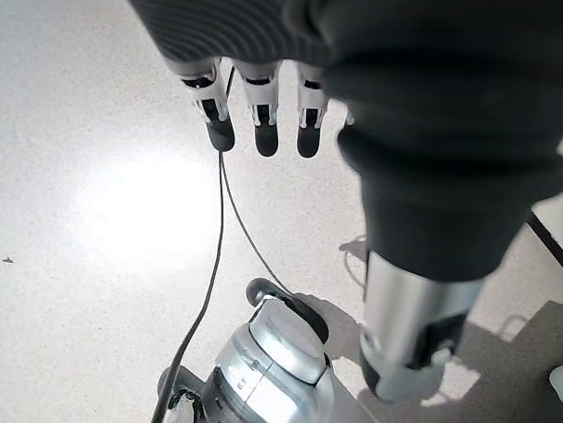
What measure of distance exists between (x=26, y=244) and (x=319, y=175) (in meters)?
0.630

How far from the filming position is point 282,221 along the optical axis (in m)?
0.622

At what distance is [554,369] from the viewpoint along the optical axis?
1.984ft

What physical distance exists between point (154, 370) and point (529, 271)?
0.842m

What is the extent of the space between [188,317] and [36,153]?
473 millimetres

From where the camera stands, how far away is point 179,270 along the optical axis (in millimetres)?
584

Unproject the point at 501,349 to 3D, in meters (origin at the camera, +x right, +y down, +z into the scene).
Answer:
(0.478, 0.301, 0.607)

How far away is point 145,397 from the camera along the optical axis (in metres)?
0.537

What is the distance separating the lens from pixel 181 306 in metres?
0.572

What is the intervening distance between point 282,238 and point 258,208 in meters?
0.086

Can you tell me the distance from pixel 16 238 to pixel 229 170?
457 mm

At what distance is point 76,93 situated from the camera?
644 mm

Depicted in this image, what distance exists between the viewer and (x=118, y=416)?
1.725ft

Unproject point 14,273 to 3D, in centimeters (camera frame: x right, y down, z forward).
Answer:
(-54.2, 12.6, 57.7)

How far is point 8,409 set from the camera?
1.720 feet

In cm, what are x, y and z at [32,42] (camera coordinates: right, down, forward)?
(-55.5, -37.3, 66.3)

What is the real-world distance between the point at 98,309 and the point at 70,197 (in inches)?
9.40

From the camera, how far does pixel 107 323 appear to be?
22.09 inches
